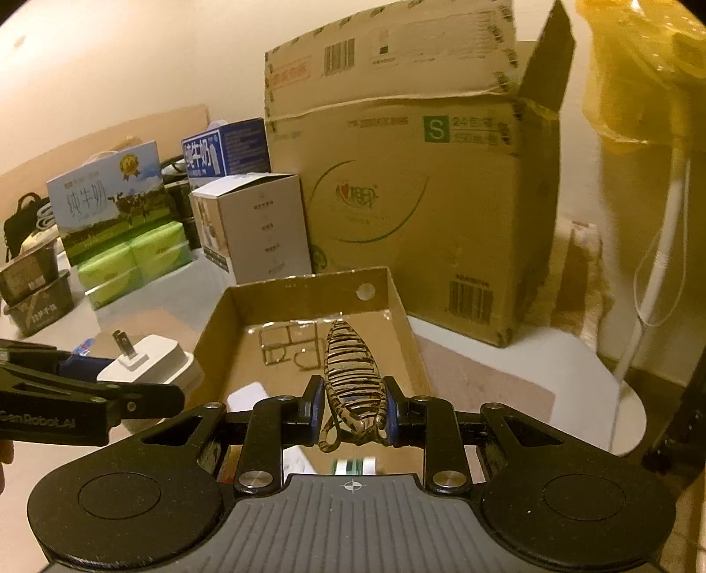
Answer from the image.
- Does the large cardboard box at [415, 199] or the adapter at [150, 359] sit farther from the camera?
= large cardboard box
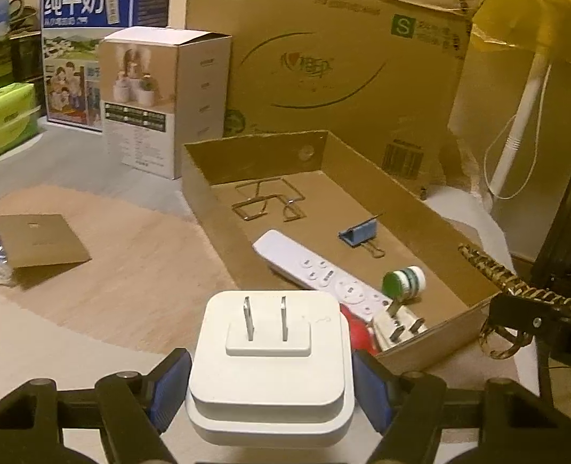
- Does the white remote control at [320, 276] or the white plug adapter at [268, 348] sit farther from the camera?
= white remote control
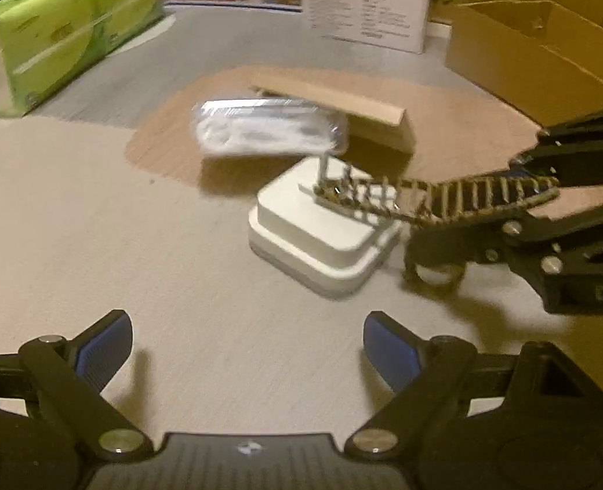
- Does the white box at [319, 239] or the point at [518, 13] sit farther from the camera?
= point at [518, 13]
